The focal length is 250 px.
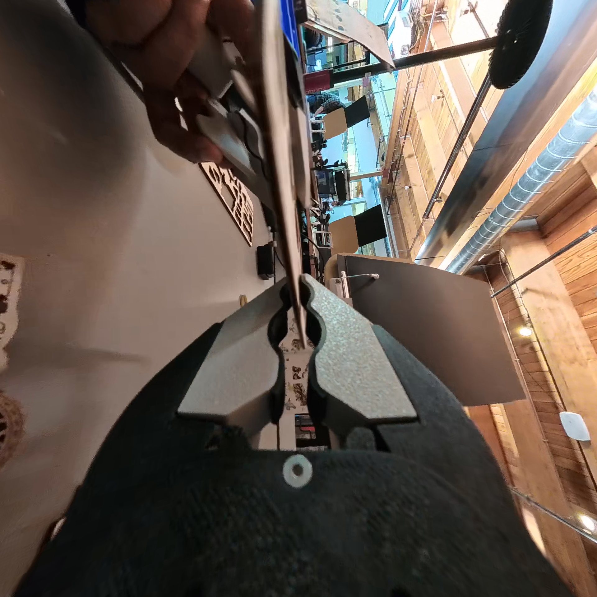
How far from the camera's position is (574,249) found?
271.6 cm

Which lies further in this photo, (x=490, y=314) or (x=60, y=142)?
(x=490, y=314)

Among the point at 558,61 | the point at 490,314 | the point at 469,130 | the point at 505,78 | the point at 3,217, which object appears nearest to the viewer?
the point at 3,217

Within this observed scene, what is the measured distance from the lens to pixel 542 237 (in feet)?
10.317

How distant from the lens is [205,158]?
168mm

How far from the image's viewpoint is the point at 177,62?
0.144 meters

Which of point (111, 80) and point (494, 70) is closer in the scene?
point (111, 80)

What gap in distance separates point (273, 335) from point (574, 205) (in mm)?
4062

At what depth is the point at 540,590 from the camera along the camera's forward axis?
1.53 inches

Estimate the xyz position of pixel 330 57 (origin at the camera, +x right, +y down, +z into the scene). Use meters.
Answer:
(0.595, -4.489, 4.675)

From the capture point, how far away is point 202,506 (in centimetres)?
4.5

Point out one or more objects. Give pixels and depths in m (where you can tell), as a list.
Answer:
- black box (265, 265): 0.458 m
- cut-out wooden sheet (234, 200): 0.374 m
- small ring (242, 298)

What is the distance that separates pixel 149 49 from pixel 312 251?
1371 millimetres

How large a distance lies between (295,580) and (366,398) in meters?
0.039

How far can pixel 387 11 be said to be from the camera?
4.949 m

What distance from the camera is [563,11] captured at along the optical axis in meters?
1.602

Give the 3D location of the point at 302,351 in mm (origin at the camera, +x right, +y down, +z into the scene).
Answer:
(7, 83, 393)

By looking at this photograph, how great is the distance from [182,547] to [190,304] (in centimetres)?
21.3
